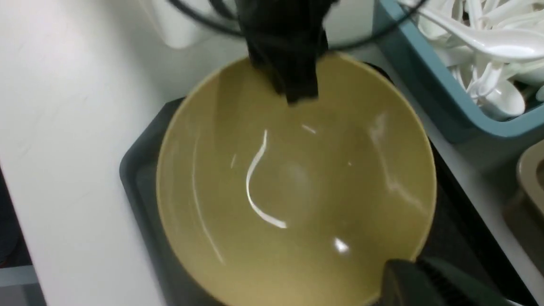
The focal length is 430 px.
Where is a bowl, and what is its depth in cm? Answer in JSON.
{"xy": [296, 189], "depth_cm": 36.3}
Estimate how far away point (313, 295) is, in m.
0.317
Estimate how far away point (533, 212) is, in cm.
36.0
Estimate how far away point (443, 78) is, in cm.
37.6
